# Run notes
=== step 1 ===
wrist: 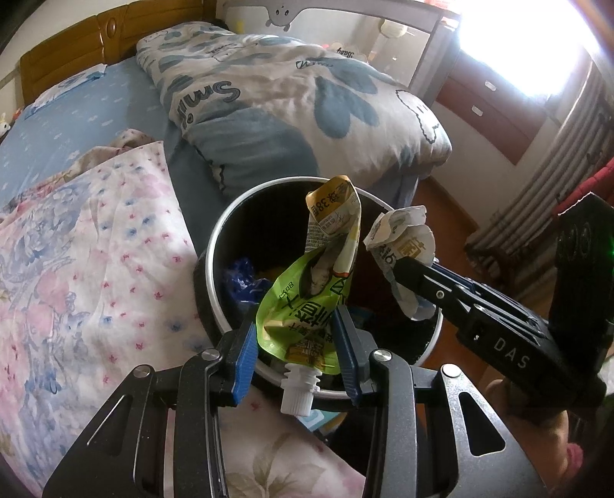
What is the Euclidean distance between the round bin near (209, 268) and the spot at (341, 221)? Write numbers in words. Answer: nine centimetres
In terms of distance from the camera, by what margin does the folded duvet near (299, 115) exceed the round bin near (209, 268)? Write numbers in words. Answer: fourteen centimetres
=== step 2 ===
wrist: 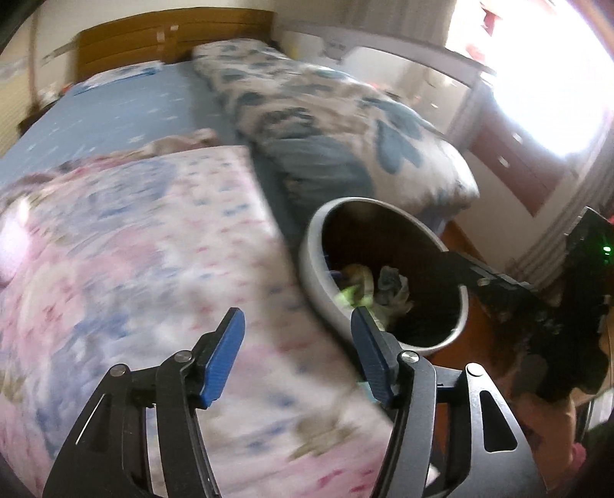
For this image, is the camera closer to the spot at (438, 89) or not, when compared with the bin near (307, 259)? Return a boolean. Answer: false
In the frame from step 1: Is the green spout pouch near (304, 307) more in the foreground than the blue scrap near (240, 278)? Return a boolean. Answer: true
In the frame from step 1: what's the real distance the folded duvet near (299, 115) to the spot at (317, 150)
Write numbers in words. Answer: six centimetres
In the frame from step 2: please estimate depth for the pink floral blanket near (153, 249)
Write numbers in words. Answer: twenty-one centimetres
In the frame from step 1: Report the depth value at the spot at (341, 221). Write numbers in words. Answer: thirteen centimetres
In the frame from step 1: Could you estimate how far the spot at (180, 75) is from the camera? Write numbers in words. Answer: forty-four centimetres
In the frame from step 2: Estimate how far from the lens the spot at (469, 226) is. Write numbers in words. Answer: one hundred twenty-nine centimetres
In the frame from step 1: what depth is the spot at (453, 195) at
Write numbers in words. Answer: one hundred twenty-seven centimetres
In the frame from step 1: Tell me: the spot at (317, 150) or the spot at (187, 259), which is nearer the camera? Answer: the spot at (187, 259)
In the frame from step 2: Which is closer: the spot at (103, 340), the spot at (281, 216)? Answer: the spot at (103, 340)
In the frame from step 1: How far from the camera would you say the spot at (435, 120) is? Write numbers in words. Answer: forty-two centimetres
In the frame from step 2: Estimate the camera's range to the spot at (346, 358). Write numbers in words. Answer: eighteen centimetres
